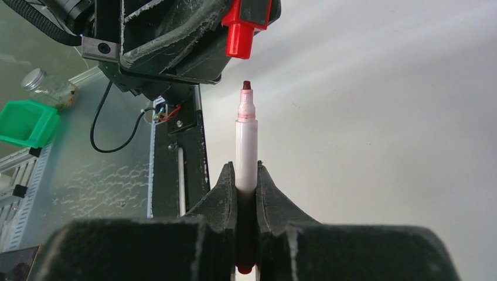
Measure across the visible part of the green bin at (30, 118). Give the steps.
Actual span: about 13.4 cm
Edges: (22, 146), (33, 100)
Span in pixels = sqrt((33 - 22)^2 + (146 - 100)^2) = 47 px
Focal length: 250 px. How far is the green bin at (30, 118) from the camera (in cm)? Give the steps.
Depth = focal length * actual span / span in pixels = 250 * 13.4 / 47 = 71.3 cm
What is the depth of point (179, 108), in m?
0.575
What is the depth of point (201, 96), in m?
0.586
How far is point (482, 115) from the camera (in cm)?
35.8
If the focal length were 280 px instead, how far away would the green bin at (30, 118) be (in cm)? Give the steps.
Depth = focal length * actual span / span in pixels = 280 * 13.4 / 47 = 79.8 cm
